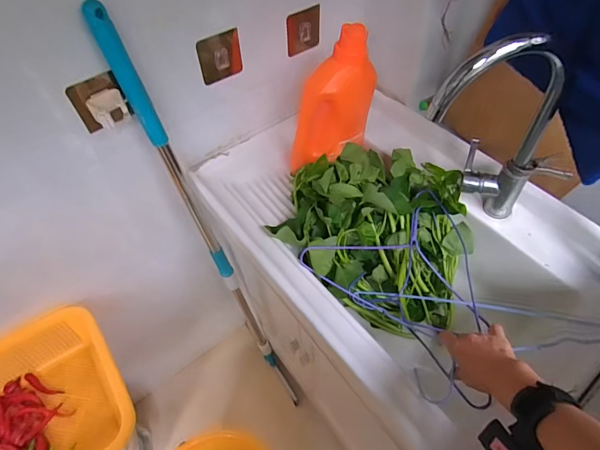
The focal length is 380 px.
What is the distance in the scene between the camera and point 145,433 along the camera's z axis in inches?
43.78

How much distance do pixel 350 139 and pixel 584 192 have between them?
48.1 cm

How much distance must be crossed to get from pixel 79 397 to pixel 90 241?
31.0 centimetres

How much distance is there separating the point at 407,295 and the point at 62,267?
0.729 m

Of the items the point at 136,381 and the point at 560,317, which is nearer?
the point at 560,317

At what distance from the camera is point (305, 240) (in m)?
0.668

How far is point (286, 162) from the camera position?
2.739ft

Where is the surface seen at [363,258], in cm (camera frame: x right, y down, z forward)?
(13.2, 6.9, 79.2)

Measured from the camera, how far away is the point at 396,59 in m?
0.832

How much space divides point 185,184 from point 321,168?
0.830 feet

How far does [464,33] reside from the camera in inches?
30.97

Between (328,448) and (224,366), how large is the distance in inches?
16.72

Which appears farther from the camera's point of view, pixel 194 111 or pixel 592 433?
pixel 194 111

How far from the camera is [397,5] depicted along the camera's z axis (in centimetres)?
76.7

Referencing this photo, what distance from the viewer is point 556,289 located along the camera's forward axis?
63.1 centimetres

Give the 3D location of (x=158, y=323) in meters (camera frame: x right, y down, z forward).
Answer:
(-0.395, 0.274, 1.070)

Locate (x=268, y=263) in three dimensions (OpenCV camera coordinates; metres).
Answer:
(-0.054, 0.065, 0.649)

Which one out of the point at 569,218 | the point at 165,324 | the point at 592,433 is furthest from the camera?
the point at 165,324

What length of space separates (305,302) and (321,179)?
0.226 m

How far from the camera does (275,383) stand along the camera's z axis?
1.288m

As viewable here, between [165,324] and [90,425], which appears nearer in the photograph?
[90,425]

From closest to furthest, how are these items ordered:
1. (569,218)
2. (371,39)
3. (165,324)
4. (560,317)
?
(560,317), (569,218), (371,39), (165,324)

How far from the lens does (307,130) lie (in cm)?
73.8
